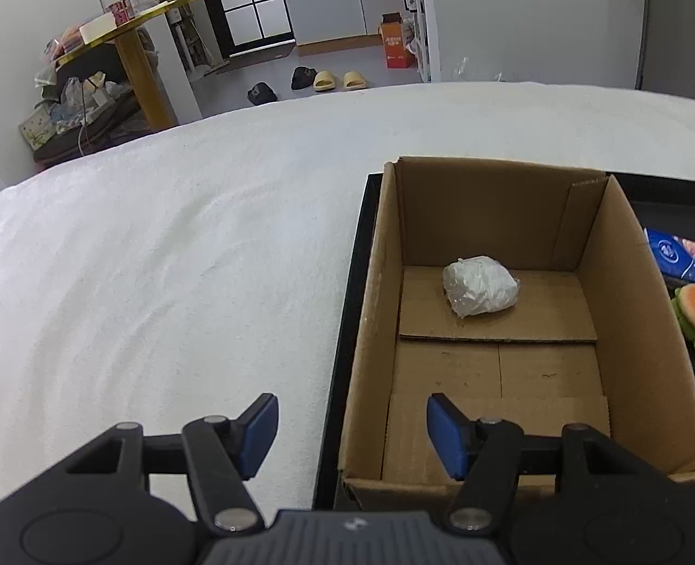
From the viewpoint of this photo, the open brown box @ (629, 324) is 7.4 in away.
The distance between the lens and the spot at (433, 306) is 10.8 in.
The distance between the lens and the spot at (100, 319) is 14.1 in.
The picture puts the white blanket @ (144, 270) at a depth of 15.7 in.
